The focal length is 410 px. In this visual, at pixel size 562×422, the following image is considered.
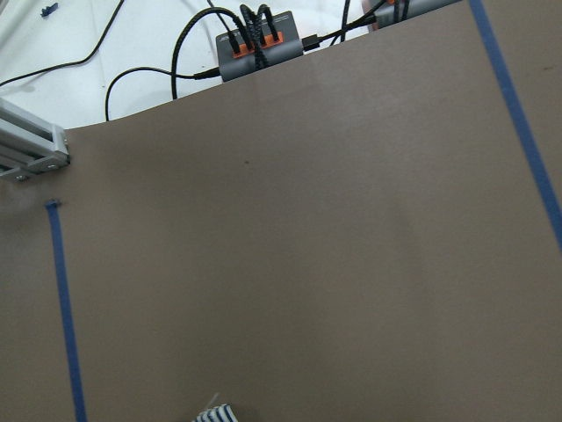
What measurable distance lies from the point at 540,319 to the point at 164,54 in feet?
1.56

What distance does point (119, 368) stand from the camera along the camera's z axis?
33.3 centimetres

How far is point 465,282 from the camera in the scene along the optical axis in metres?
0.30

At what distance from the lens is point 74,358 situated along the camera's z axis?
34.2cm

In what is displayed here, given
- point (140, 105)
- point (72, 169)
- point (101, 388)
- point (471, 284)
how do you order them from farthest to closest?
point (140, 105) → point (72, 169) → point (101, 388) → point (471, 284)

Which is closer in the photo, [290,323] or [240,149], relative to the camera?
[290,323]

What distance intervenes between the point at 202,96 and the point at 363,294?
8.70 inches

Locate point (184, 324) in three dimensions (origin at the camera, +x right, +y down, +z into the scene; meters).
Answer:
(-0.079, 0.094, 0.331)

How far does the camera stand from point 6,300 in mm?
362

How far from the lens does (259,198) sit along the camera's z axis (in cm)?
34.0

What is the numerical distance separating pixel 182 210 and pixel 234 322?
0.10 metres

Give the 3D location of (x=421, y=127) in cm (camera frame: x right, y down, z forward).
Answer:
(11.2, -6.6, 32.8)

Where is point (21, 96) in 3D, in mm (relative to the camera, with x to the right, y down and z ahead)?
(-342, -149, 531)

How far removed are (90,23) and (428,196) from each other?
1.595 ft

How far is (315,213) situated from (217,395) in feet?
0.53

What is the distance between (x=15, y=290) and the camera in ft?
1.19

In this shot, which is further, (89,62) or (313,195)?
(89,62)

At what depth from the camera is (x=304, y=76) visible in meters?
0.35

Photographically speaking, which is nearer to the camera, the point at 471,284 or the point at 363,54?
the point at 471,284

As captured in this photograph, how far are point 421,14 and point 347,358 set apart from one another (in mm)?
308

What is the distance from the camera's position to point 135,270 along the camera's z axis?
0.35m

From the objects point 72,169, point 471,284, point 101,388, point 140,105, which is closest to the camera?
point 471,284

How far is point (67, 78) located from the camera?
1.717 ft
